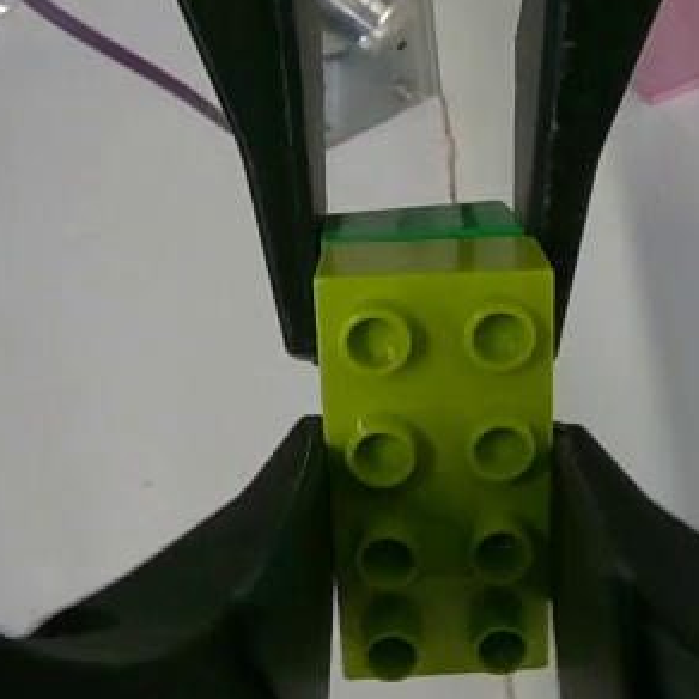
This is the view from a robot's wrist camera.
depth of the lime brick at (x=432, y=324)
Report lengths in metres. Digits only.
0.126

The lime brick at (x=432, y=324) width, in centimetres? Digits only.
3.0

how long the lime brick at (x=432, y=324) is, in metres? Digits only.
0.064

